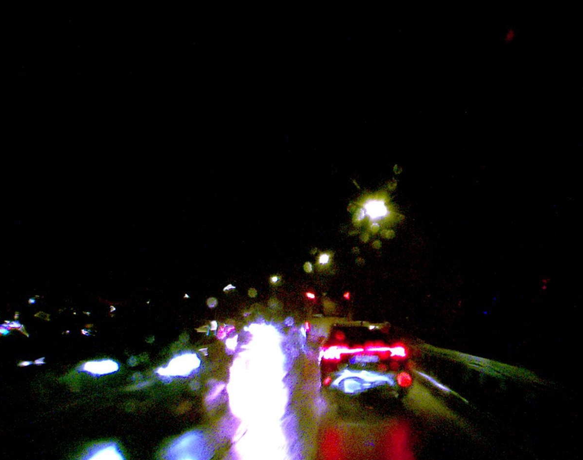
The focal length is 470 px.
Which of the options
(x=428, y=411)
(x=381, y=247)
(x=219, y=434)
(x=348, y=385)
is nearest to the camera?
(x=219, y=434)

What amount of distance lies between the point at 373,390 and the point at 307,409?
1.19m

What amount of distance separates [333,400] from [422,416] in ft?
5.34

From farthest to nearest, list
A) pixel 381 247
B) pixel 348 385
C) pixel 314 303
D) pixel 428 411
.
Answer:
1. pixel 381 247
2. pixel 314 303
3. pixel 348 385
4. pixel 428 411

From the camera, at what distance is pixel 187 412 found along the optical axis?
8.54 m

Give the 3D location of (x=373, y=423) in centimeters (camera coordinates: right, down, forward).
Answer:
(138, 321, 759)

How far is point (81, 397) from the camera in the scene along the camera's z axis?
1036 cm

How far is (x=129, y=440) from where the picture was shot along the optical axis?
8.51 meters

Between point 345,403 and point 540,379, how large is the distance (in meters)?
3.27

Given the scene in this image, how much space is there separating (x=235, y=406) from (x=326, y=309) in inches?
635

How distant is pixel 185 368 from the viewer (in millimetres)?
9227

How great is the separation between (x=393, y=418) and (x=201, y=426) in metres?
3.00

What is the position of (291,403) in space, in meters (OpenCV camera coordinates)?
(-0.02, 3.10, 8.46)

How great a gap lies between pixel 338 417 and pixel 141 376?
355 centimetres

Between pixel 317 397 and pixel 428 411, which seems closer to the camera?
pixel 428 411

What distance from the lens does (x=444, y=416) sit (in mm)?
6725

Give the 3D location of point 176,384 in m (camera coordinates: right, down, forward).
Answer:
(-2.10, 2.80, 8.86)

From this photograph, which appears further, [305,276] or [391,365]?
[305,276]

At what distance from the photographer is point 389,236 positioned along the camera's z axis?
38.2 m

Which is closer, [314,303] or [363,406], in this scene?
[363,406]

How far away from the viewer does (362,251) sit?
141ft

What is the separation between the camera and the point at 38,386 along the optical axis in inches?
381

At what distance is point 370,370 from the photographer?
792cm
